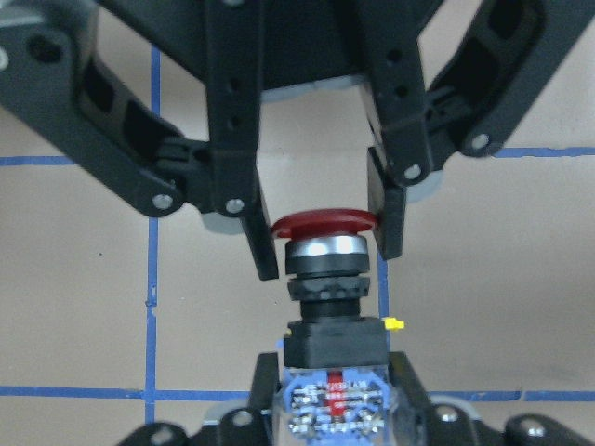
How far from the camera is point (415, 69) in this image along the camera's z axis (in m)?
0.095

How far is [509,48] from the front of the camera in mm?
101

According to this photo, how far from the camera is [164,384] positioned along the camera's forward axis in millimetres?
443

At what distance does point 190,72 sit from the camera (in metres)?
0.093

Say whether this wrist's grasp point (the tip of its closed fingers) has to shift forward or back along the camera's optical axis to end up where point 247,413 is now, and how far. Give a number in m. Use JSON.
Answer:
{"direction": "back", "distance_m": 0.047}

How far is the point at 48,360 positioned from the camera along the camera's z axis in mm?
452

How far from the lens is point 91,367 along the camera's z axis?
0.449 m

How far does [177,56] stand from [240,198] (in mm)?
42

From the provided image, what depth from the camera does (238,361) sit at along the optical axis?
0.440 m

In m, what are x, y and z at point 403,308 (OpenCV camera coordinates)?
(0.105, 0.086, 0.434)

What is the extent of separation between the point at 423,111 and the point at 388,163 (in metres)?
0.018

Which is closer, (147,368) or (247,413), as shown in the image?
(247,413)

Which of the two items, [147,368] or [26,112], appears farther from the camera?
[147,368]

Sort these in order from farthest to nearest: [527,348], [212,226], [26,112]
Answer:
[527,348]
[212,226]
[26,112]

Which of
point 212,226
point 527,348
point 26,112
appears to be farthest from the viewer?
point 527,348

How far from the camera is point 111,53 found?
48.0cm

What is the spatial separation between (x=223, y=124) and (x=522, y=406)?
443 millimetres

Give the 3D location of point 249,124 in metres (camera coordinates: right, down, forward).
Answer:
(-0.012, -0.023, 0.101)

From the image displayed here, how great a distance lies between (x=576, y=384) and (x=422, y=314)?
161 mm

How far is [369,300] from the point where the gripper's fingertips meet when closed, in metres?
0.284

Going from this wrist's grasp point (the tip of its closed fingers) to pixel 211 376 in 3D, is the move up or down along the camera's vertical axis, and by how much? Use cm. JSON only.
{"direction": "down", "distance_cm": 9.9}

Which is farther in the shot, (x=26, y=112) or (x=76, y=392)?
(x=76, y=392)

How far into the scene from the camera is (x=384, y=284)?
0.438 metres

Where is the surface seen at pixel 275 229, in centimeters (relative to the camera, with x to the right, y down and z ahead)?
(-0.8, 0.2, 14.7)

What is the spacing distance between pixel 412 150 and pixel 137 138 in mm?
75

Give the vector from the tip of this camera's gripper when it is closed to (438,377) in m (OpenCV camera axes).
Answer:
(0.125, 0.095, 0.266)
